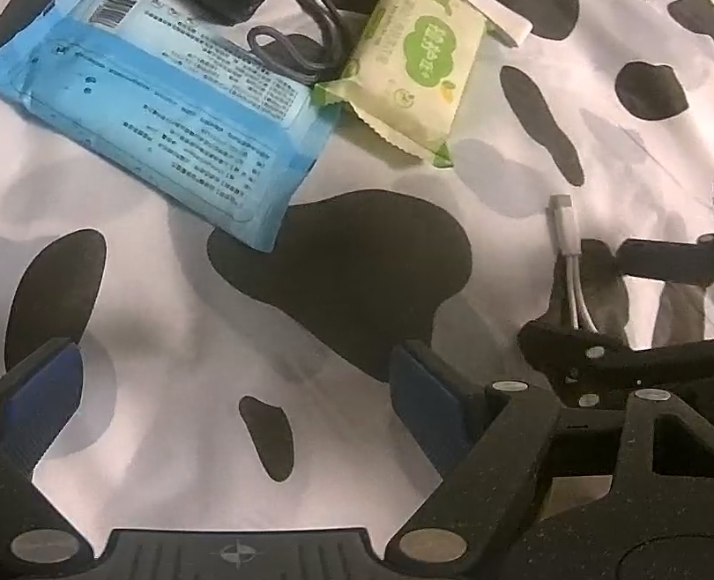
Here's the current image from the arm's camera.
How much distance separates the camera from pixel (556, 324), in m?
Roughly 0.280 meters from the viewpoint.

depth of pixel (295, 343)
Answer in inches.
Pixel (295, 343) sits about 9.2 inches away.

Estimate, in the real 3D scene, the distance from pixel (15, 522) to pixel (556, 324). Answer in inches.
Just about 9.9 inches.

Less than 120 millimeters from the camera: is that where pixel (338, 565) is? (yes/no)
Yes.

